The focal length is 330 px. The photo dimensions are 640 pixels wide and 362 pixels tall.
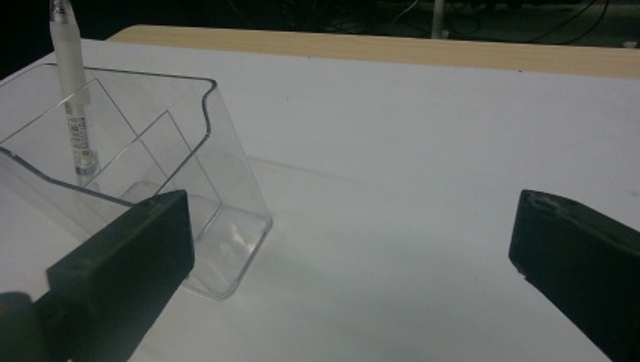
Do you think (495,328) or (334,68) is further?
(334,68)

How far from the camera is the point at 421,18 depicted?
1606 millimetres

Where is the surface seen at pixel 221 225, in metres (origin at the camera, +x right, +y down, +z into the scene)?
(-0.047, 0.021, 0.159)

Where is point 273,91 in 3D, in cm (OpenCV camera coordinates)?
(-4.3, -8.7, 31.4)

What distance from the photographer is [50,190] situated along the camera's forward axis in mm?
146

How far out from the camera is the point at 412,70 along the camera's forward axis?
11.89 inches

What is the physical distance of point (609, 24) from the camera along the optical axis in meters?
1.358

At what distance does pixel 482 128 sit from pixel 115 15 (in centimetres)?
144.1

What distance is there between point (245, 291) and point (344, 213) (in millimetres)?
75

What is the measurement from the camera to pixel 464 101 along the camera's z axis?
10.26 inches

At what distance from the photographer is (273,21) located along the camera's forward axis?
1446 mm

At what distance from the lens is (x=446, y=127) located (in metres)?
0.245

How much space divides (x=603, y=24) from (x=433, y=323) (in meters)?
1.810

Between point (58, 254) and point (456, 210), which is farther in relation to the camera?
point (58, 254)

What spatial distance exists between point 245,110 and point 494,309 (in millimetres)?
244

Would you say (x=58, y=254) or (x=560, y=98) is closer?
(x=58, y=254)

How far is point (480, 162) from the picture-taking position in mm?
217

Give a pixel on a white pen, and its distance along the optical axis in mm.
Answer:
[74,91], 178 mm
